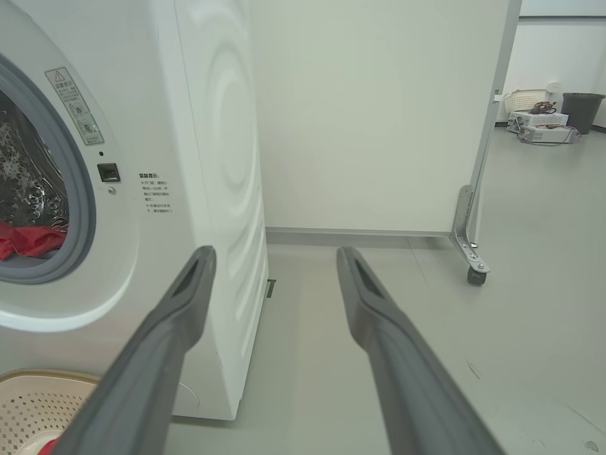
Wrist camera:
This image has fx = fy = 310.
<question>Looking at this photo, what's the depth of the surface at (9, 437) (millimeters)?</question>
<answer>I'd estimate 426 millimeters.</answer>
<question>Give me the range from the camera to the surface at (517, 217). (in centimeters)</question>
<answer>Approximately 132.9 centimeters.</answer>
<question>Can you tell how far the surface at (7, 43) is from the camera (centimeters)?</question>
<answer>27.4 centimeters from the camera.</answer>
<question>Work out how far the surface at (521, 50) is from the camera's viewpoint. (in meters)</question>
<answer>Looks like 3.079 meters.</answer>
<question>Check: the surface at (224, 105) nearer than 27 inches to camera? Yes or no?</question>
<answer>yes</answer>
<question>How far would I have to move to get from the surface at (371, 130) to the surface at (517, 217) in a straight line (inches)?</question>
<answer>Around 32.3 inches, point to point.</answer>
